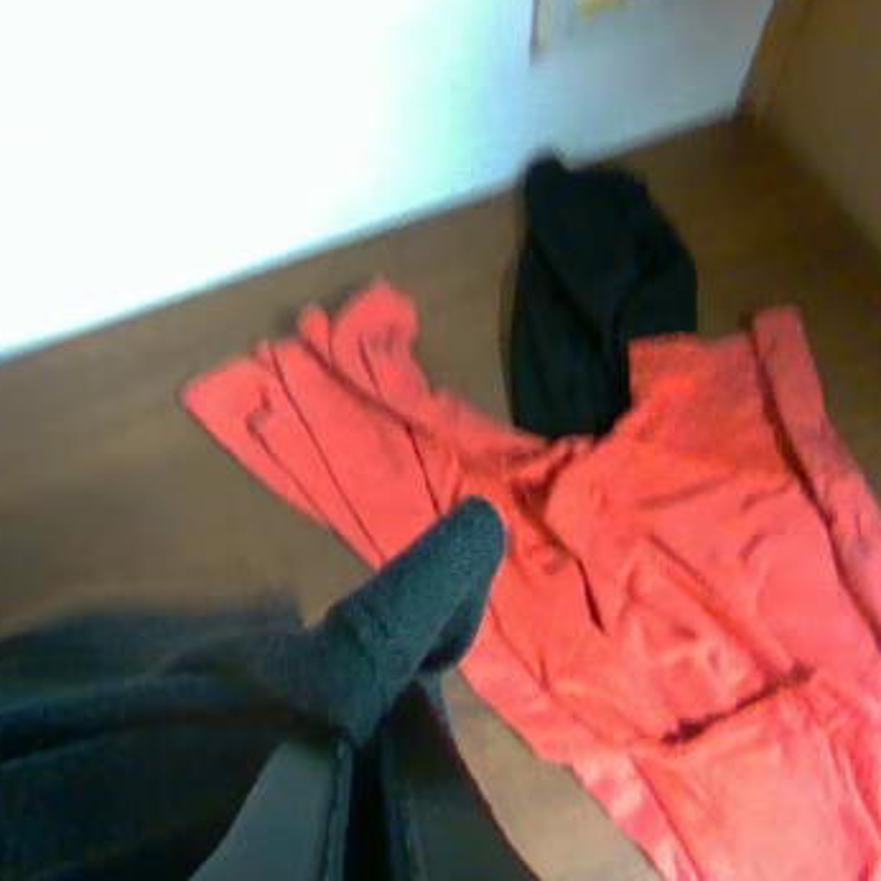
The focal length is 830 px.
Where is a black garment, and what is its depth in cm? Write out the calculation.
Location: (604, 268)
Edge pixels: (516, 294), (696, 310)
Span in the image = √((696 − 516)² + (310 − 294)²) = 181 px
True span ≈ 14.1 cm
Depth = focal length × true span ÷ span in the image = 830 × 14.1 ÷ 181 = 64.7 cm
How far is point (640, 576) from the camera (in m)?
0.539
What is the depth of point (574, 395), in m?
0.620
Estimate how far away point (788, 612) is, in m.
0.520
